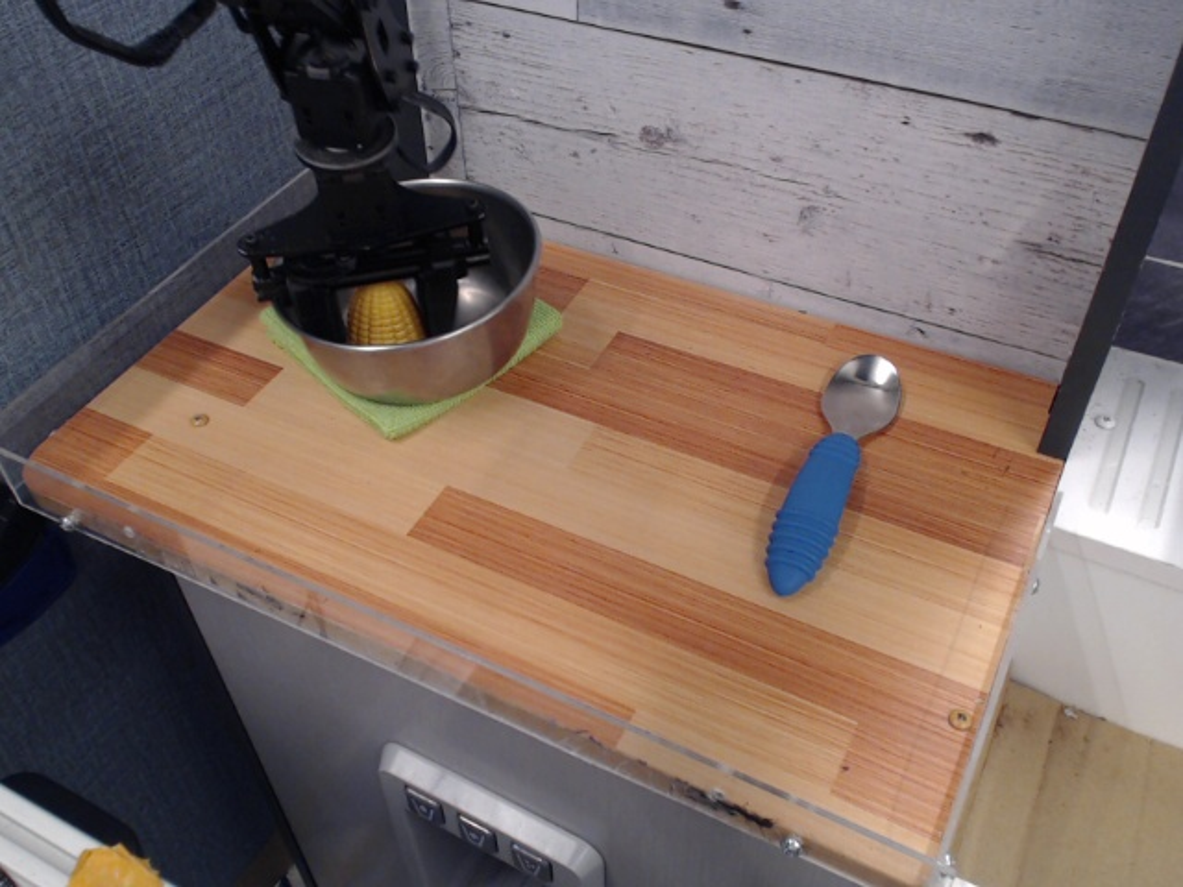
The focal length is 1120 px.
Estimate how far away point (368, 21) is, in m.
0.382
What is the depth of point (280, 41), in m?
0.414
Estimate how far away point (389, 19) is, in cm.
40.1
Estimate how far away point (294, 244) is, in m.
0.460
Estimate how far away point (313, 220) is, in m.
0.470
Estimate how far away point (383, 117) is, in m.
0.434
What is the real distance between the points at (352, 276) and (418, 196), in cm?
4.4
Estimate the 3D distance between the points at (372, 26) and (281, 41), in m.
0.050
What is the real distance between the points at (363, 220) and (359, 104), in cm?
5.6
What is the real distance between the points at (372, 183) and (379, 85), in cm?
4.4
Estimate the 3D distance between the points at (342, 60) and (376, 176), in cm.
4.8
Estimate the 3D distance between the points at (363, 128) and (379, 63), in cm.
2.8
